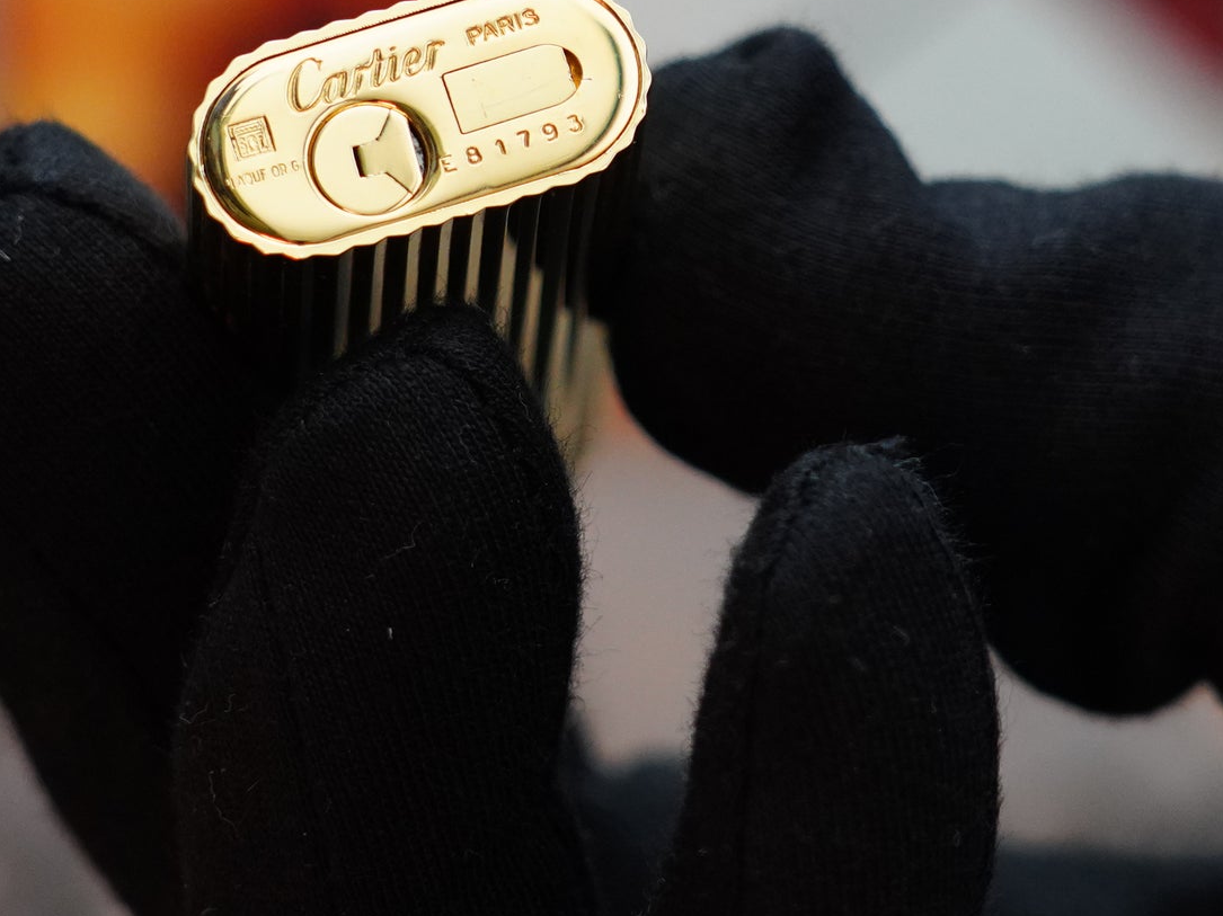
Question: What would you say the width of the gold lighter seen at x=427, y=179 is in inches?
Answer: 1.0

